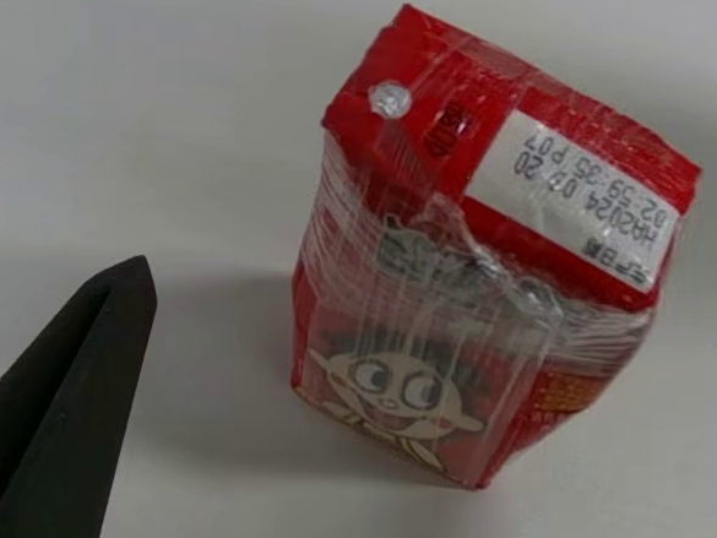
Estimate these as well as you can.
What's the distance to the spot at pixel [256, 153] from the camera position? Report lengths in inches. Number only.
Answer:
8.2
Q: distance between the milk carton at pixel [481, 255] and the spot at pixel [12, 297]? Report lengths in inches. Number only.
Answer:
4.8
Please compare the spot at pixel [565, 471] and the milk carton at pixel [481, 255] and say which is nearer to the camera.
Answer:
milk carton at pixel [481, 255]
